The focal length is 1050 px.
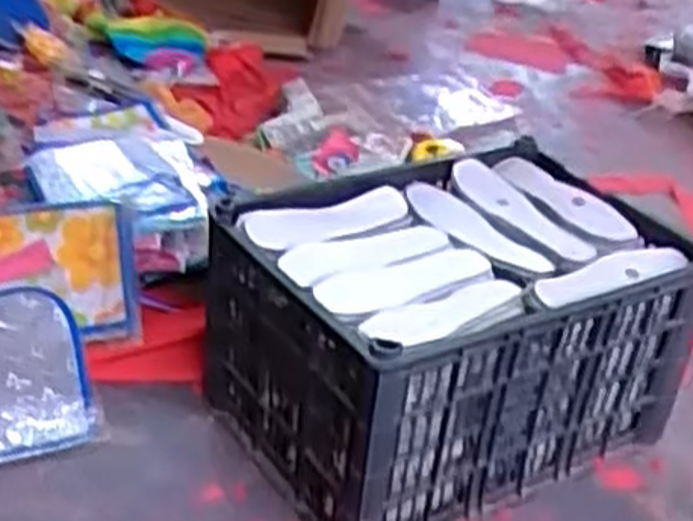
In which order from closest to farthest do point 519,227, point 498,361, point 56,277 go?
point 498,361, point 519,227, point 56,277

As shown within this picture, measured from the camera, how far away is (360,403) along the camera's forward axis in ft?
3.37

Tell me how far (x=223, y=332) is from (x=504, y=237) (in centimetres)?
36.6

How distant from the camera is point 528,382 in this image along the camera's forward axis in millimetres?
1117

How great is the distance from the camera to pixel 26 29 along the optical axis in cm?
213.2

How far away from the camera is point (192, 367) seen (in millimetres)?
1380

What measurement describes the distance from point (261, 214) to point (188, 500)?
0.34 meters

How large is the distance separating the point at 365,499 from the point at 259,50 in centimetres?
198.4

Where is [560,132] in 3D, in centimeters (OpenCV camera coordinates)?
(43.5, -25.9, 213.2)

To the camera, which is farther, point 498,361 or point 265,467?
point 265,467

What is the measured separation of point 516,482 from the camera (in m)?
1.21

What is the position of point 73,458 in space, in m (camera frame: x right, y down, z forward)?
(-0.329, 0.238, 1.253)

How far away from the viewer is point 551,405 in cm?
116.2

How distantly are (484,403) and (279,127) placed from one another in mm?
1121

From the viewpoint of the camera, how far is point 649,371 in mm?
1245

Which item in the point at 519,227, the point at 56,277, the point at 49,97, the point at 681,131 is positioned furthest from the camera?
the point at 681,131

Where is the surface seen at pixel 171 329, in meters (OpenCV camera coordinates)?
(-0.242, 0.096, 1.449)

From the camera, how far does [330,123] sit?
2.08 m

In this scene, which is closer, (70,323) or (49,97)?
(70,323)

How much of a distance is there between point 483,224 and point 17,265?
25.48 inches

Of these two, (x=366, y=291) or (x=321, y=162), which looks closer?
(x=366, y=291)

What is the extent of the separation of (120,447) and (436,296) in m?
0.45

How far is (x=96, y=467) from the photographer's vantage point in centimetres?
124.8
